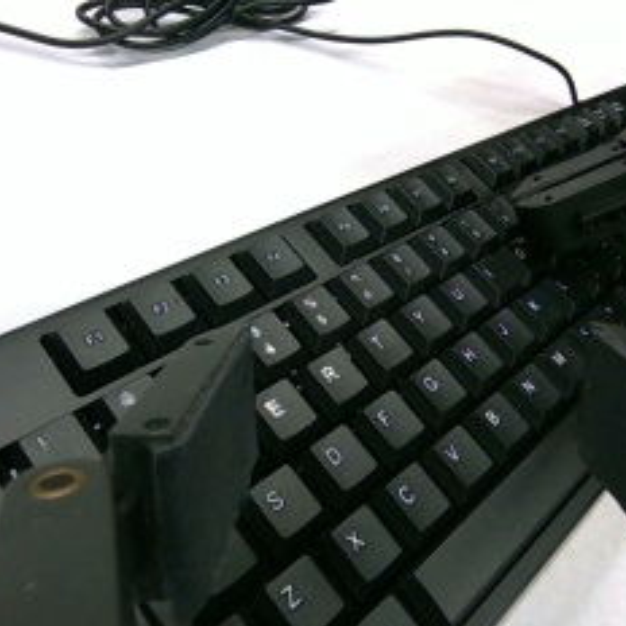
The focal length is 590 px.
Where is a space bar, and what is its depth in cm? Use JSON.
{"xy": [462, 570], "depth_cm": 14.4}
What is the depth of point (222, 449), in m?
0.084
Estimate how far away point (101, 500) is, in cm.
6.3
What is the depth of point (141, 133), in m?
0.223
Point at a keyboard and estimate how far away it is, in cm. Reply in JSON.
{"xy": [416, 317], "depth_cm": 18.2}
